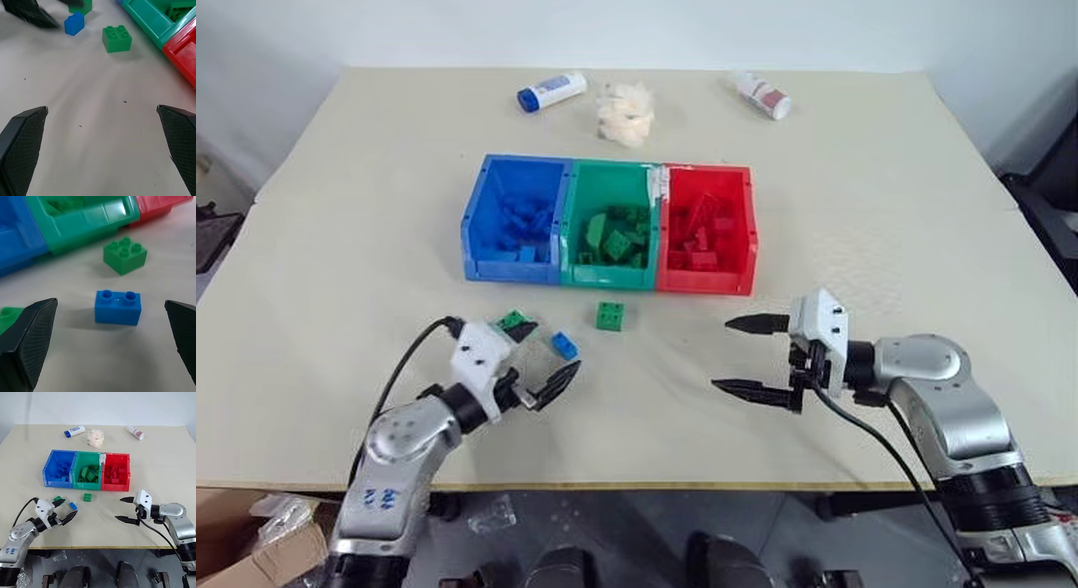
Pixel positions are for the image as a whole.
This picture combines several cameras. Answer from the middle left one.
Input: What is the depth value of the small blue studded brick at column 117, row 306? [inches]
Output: ~4.3 in.
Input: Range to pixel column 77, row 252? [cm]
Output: ~19.5 cm.
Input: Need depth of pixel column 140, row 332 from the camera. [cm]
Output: ~11.3 cm.
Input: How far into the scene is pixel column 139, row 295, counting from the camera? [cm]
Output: ~11.2 cm.
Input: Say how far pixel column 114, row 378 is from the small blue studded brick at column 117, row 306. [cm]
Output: ~4.3 cm.
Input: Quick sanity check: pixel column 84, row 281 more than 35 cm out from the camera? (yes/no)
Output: No.
